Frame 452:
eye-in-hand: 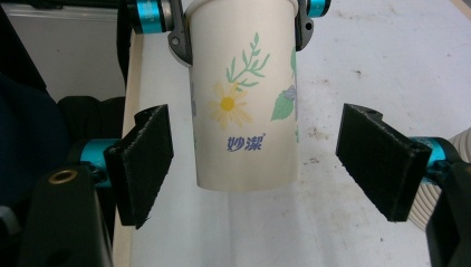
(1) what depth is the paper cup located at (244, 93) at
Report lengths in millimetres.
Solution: 102 millimetres
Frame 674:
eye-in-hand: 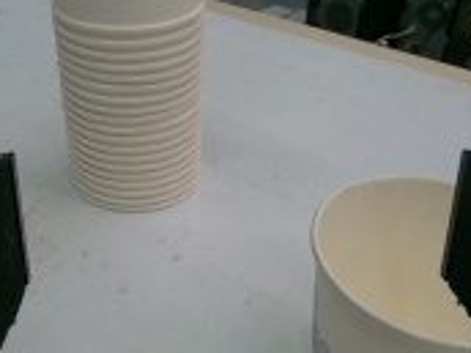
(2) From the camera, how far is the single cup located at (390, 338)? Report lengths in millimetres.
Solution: 157 millimetres
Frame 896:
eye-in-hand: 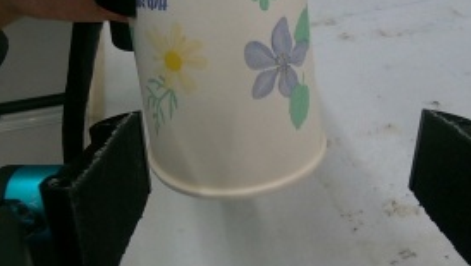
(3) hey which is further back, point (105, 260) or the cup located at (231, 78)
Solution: the cup located at (231, 78)
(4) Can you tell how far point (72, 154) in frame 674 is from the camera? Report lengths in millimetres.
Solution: 310 millimetres
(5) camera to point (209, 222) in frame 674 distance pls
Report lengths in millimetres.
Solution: 306 millimetres
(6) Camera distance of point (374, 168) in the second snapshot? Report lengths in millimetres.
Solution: 356 millimetres
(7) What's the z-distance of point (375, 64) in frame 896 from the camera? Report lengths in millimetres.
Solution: 340 millimetres
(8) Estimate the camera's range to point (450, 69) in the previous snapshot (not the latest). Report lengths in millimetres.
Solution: 483 millimetres
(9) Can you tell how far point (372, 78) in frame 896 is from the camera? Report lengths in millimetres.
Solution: 326 millimetres
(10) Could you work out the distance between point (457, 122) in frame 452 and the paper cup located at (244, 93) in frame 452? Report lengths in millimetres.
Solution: 303 millimetres
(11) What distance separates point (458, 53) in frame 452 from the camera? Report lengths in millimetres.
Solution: 343 millimetres
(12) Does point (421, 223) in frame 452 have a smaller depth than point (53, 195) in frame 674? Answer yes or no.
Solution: yes
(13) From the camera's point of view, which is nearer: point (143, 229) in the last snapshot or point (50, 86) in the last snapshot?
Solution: point (143, 229) in the last snapshot
